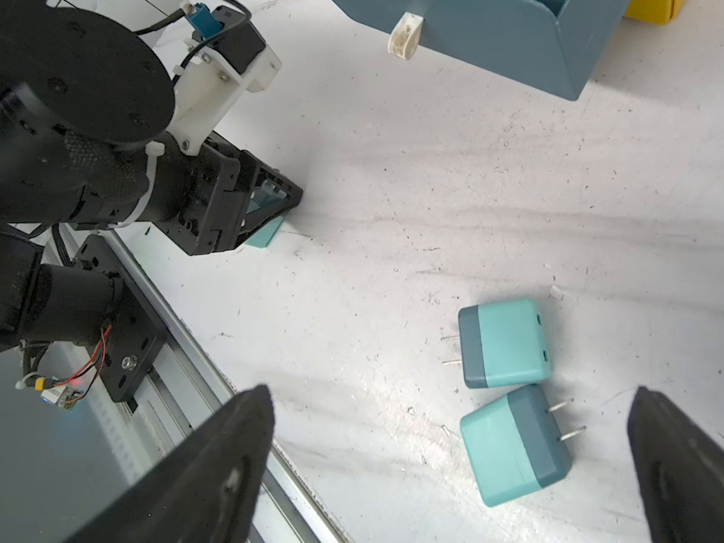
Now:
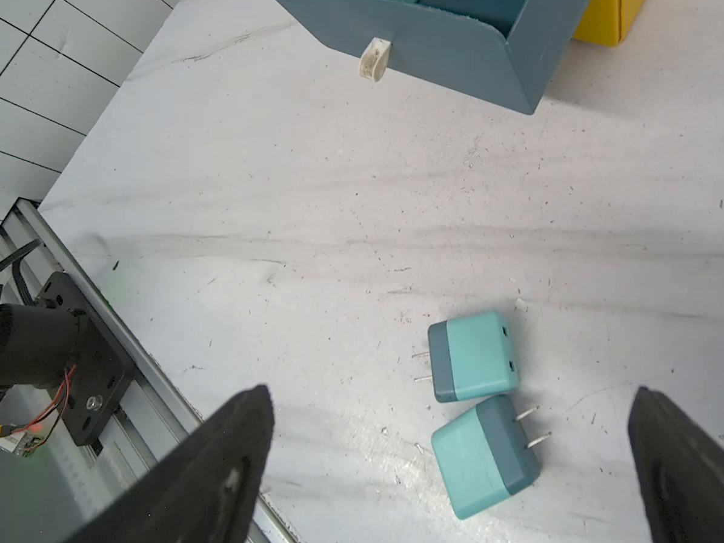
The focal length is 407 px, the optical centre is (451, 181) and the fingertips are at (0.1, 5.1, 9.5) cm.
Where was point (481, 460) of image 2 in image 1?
[511, 450]
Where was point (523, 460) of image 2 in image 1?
[555, 453]
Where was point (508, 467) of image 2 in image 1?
[539, 459]
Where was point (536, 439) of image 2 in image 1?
[569, 433]
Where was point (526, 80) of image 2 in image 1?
[572, 64]
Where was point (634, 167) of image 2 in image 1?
[685, 152]
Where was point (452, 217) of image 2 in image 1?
[485, 198]
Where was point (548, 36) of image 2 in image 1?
[600, 15]
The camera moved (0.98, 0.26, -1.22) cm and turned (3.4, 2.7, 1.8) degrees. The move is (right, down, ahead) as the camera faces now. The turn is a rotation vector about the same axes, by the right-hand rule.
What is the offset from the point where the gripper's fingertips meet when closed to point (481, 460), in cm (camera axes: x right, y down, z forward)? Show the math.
Match in image 1: (511, 450)
Lens distortion: small
With the camera's turn undone = (511, 450) rotated by (-3.4, -2.7, -1.8) degrees = (503, 482)
Disparity in x = 503 - 481 = 22 px
Pixels from centre = 503 - 451 = 52 px
Depth = (focal length * move right - pixels from centre * move ahead) / disparity = (407 * 0.98 - 52 * (-1.22)) / 22 = (398.86 - (-63.44)) / 22 = 462.3 / 22 = 21.0 cm
Right of the camera ~ 1.6 cm
Down from the camera ~ 13.4 cm
Offset = (right, down, depth) - fingertips = (1.6, 13.4, 21.0) - (0.1, 5.1, 9.5) = (1.5, 8.3, 11.5) cm
Between the fingers? no
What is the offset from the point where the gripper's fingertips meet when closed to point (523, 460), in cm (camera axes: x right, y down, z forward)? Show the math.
Match in image 1: (555, 453)
Lens distortion: small
With the camera's turn undone = (555, 453) rotated by (-3.4, -2.7, -1.8) degrees = (548, 483)
Disparity in x = 548 - 523 = 25 px
Pixels from centre = 548 - 451 = 97 px
Depth = (focal length * move right - pixels from centre * move ahead) / disparity = (407 * 0.98 - 97 * (-1.22)) / 25 = (398.86 - (-118.34)) / 25 = 517.2 / 25 = 20.7 cm
Right of the camera ~ 3.7 cm
Down from the camera ~ 13.2 cm
Offset = (right, down, depth) - fingertips = (3.7, 13.2, 20.7) - (0.1, 5.1, 9.5) = (3.6, 8.1, 11.2) cm
Between the fingers? no
